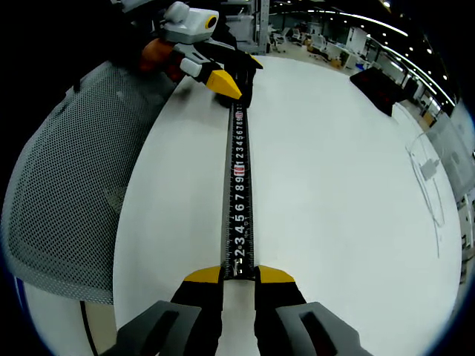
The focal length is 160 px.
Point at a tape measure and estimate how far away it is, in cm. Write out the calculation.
Position in the image: (238, 202)
Edge pixels: (226, 191), (251, 190)
Apparent size = √((251 − 226)² + (191 − 190)²) = 25 px
Real size ≈ 2.2 cm
Distance = focal length × real size ÷ apparent size = 160 × 2.2 ÷ 25 = 14.1 cm
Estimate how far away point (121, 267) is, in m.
0.115
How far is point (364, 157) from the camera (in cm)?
18.8
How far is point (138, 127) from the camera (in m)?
0.214
